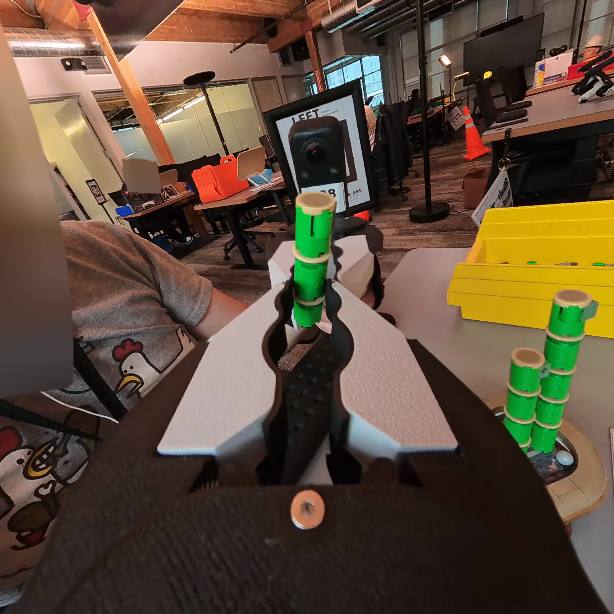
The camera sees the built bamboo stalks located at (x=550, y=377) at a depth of eighteen centimetres.
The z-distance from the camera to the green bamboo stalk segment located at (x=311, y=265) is thirteen centimetres.
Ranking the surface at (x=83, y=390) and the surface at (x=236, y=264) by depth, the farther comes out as the surface at (x=236, y=264).
